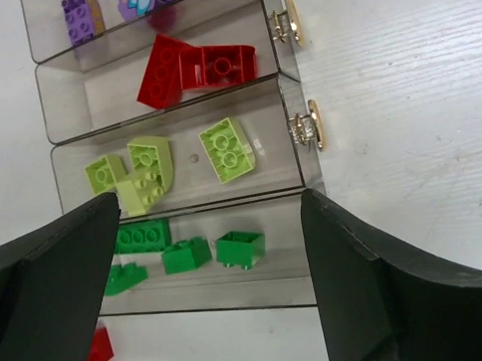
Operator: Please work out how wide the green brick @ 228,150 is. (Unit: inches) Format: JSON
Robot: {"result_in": 1.4}
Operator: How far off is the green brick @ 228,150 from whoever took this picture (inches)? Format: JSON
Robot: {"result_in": 13.1}
